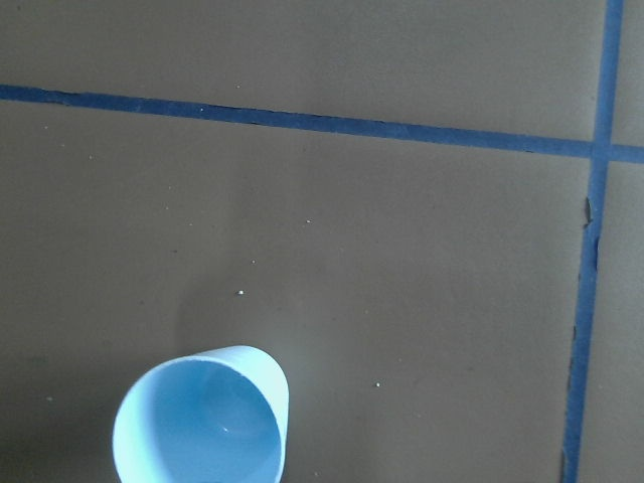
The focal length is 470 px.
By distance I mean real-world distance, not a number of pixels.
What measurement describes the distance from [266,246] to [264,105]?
0.088m

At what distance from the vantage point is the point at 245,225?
29.0 cm

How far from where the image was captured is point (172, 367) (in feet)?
0.706

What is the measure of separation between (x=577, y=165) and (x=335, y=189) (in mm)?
144

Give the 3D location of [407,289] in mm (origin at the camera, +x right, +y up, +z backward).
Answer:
(51, -30, -281)

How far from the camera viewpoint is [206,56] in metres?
0.296

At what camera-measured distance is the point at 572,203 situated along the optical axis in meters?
0.275

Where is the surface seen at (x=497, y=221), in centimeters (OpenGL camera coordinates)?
(10.4, 1.1, -27.8)

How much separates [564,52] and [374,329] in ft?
0.661

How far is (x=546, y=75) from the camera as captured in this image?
0.279 meters

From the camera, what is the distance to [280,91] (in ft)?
0.955

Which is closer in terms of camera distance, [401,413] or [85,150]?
[401,413]

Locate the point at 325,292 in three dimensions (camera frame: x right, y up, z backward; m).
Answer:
(0.001, -0.032, -0.284)

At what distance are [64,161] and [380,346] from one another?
23.3 centimetres

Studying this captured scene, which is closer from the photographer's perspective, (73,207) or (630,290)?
(630,290)

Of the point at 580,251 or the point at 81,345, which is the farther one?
the point at 81,345

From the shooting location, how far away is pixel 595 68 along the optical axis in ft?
0.908

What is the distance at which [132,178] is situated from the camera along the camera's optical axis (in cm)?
29.6

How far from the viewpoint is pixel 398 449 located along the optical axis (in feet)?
0.910

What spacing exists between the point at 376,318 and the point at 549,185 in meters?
0.130
